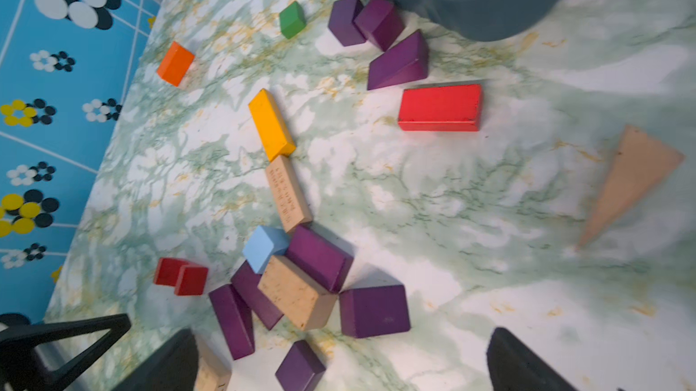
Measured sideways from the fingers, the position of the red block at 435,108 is 0.07 m to the right.
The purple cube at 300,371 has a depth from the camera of 0.23 m.
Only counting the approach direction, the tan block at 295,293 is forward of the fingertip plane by 0.11 m.
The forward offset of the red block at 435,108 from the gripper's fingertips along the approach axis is 0.16 m.
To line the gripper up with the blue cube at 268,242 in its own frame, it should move 0.06 m to the left and 0.08 m down.
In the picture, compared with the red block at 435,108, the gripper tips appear lower.
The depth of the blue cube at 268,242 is 0.26 m.
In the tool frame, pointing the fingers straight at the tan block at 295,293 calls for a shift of 0.03 m to the left and 0.09 m down.
